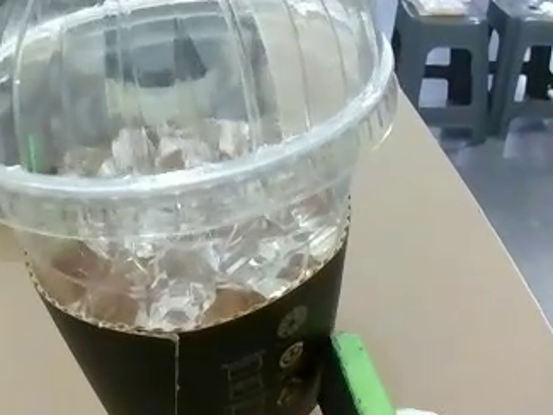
Seen from the camera, of pixel (552,182) and pixel (266,130) the further one is pixel (552,182).
Pixel (53,330) sits deeper in the scene than pixel (320,111), by 0.159 meters.
The Euclidean distance from pixel (68,24) to pixel (17,26) measures 0.011 meters.
